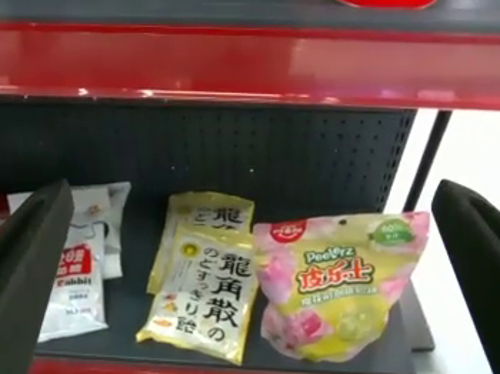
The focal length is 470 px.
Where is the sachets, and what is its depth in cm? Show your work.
Pixel: (203, 284)
Endpoints: (162, 279), (254, 300)
Span in pixels = √((254 - 162)² + (300 - 279)²) = 94 px
Physical span ≈ 12.4 cm
Distance from the camera = focal length · physical span / span in pixels = 470 · 12.4 / 94 = 62.0 cm
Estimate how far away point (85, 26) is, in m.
0.26
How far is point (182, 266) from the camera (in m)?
0.64
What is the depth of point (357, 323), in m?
0.54
